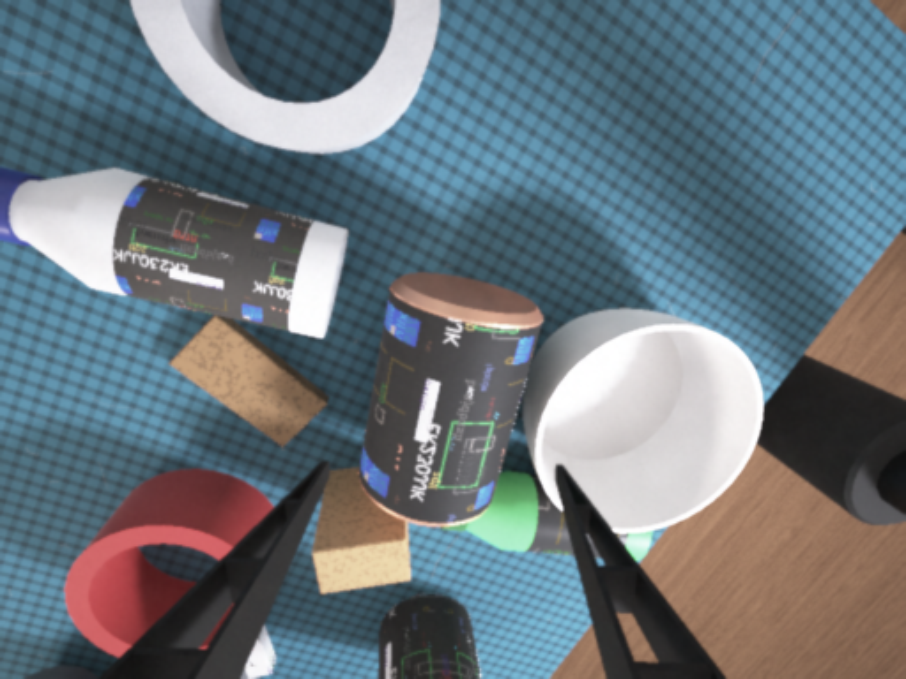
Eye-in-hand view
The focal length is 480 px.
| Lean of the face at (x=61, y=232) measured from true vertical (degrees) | 64 |
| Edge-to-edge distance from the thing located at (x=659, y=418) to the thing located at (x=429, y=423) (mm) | 7 |
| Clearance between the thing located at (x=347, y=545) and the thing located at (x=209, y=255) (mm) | 96 |
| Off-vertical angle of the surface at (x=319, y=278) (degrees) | 74 |
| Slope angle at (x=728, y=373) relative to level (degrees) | 85 |
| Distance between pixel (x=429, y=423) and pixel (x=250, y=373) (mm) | 110 |
